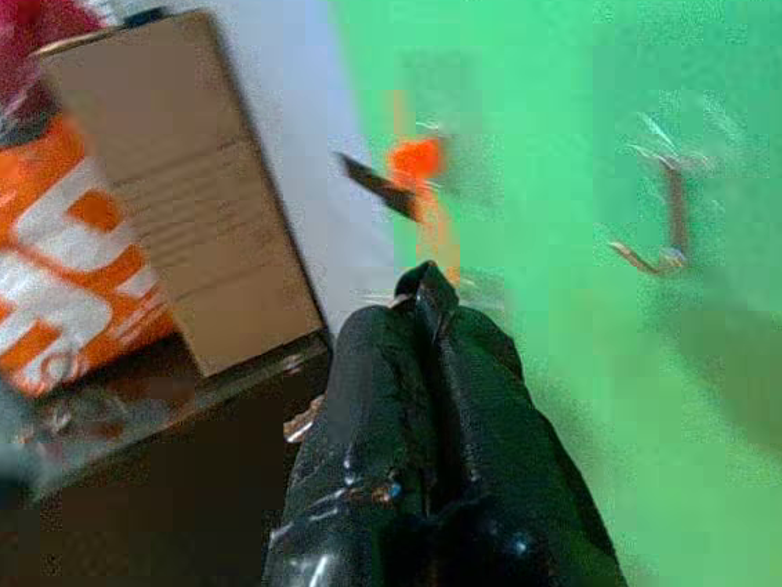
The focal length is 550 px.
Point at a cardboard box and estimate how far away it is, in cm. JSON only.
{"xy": [148, 91], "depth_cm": 55.3}
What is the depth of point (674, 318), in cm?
13.5
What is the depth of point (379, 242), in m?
0.34
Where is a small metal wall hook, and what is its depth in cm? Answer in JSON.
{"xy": [673, 257], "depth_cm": 12.8}
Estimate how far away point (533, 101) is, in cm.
15.2
